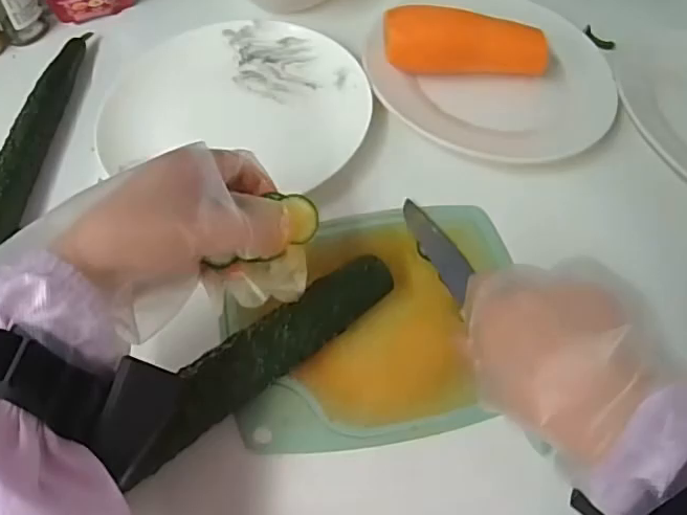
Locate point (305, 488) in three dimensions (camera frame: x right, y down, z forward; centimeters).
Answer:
(-1.9, 12.6, 33.6)

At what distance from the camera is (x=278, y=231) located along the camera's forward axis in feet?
1.025

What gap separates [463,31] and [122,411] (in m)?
0.361

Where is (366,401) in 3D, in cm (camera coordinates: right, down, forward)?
(1.4, 8.1, 35.9)

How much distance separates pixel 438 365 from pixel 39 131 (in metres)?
0.346

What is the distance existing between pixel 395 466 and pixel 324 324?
88 mm

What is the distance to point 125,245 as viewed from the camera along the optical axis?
0.267m

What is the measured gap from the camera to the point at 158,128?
46.6cm

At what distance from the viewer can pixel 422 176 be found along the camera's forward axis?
44.8 centimetres

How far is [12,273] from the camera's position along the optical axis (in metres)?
0.246

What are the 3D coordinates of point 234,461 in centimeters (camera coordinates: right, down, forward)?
(-6.0, 11.4, 34.5)

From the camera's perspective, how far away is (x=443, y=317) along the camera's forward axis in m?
0.385

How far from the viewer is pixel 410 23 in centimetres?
46.2

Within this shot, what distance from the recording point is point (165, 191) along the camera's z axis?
28.9 cm

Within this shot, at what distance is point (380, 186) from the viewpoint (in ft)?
1.459
